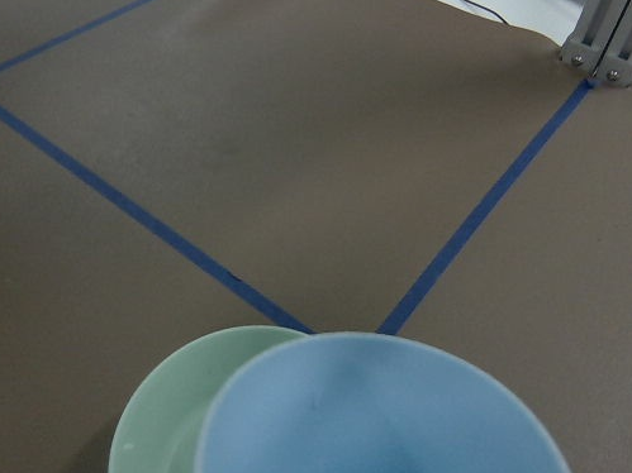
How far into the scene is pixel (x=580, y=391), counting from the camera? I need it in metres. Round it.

0.33 metres

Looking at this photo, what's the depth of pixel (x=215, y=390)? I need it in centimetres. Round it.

31 centimetres

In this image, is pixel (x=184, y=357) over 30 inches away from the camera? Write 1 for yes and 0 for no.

0

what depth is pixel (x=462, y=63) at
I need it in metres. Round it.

0.53 metres

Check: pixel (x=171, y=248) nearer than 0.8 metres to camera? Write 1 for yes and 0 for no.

1

